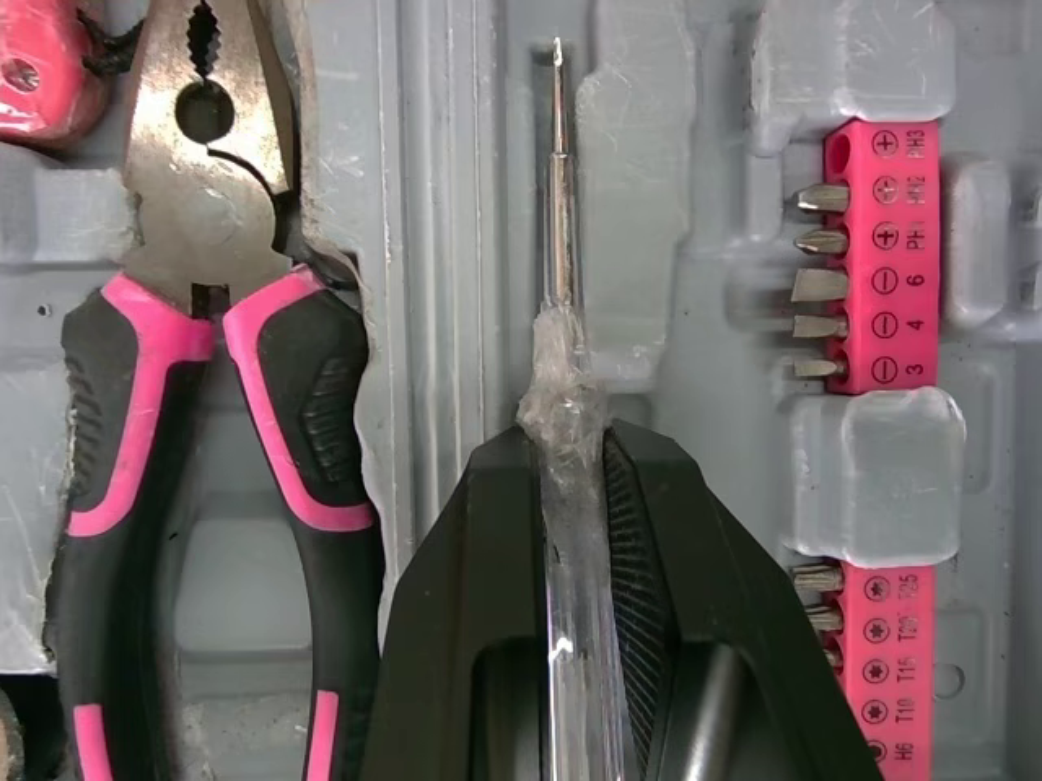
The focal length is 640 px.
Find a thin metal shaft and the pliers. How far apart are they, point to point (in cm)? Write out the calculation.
Thin metal shaft: pixel (562, 269), depth: about 10.9 cm
Pliers: pixel (207, 174), depth: about 10.4 cm
Gap in the image plane: about 6.1 cm
Depth gap = 10.9 - 10.4 = 0.5 cm
Total distance = sqrt(gap in the image plane^2 + depth gap^2) = sqrt(6.1^2 + 0.5^2) = 6.1 cm
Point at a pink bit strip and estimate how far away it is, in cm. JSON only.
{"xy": [245, 321], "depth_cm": 10.3}
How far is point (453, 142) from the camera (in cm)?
10.4
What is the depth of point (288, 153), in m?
0.106
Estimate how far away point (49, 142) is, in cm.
11.0
